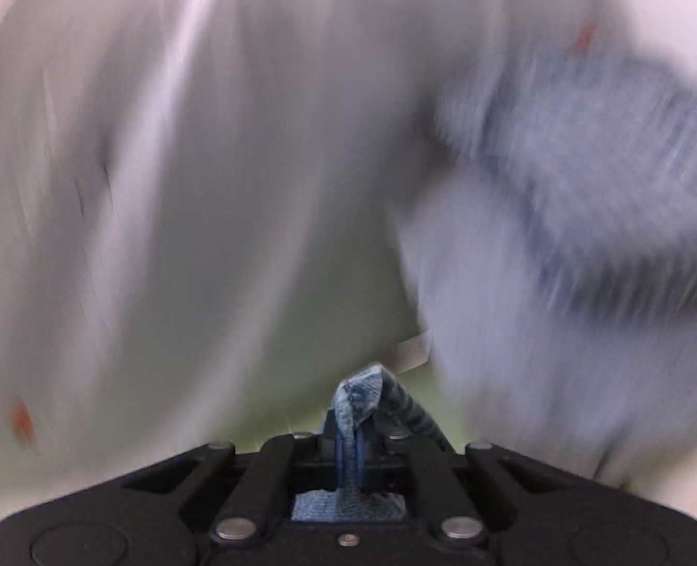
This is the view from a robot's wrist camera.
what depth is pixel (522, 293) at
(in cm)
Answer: 19.5 cm
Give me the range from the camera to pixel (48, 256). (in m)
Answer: 0.242 m
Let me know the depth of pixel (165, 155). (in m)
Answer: 0.252 m
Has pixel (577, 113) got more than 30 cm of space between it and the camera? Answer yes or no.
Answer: no
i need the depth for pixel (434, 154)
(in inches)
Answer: 13.0 in
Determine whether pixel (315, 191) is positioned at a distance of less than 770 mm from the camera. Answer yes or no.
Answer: yes
